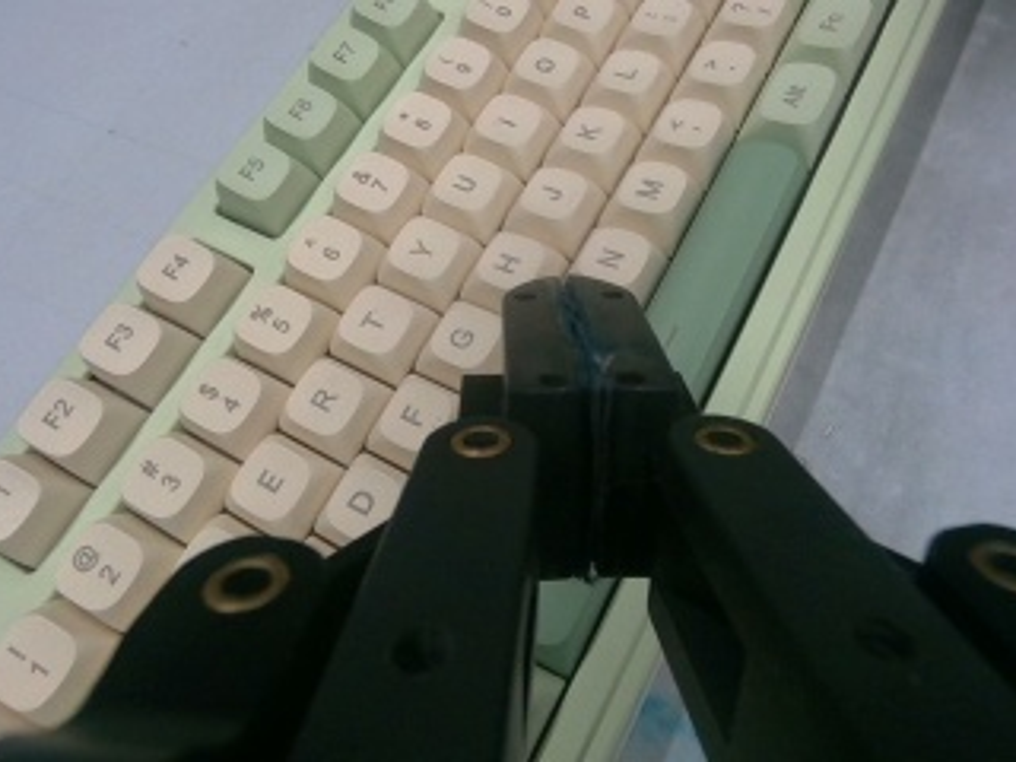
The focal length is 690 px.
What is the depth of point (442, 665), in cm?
5.1
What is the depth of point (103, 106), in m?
0.24
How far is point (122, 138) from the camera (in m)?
0.23
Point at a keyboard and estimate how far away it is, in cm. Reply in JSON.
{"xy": [496, 144], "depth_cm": 15.6}
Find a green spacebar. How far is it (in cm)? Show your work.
Location: (722, 261)
Endpoints: (683, 243), (761, 280)
Size in the image = sqrt((761 - 683)^2 + (280 - 243)^2) = 86 px
True size ≈ 1.7 cm
Distance = focal length * true size / size in the image = 690 * 1.7 / 86 = 13.6 cm
